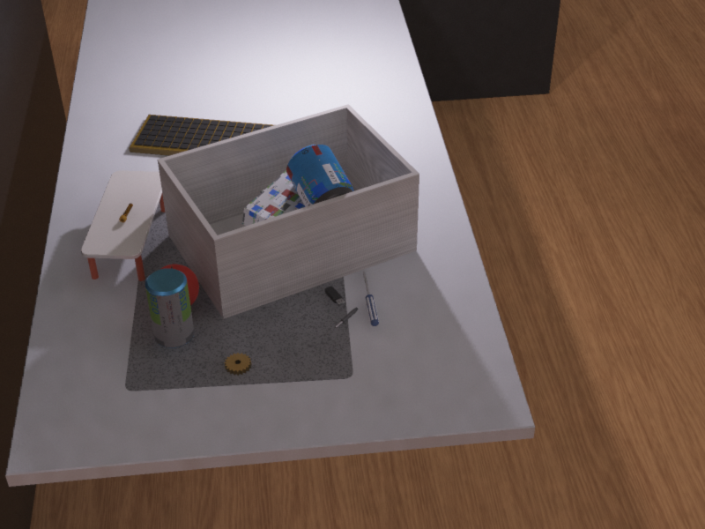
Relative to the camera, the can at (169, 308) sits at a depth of 171 cm.
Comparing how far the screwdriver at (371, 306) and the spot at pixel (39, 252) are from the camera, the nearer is the screwdriver at (371, 306).
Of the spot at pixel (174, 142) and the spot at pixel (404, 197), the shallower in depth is the spot at pixel (404, 197).
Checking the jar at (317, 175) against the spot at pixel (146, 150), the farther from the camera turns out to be the spot at pixel (146, 150).
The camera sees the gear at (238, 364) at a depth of 173 cm.
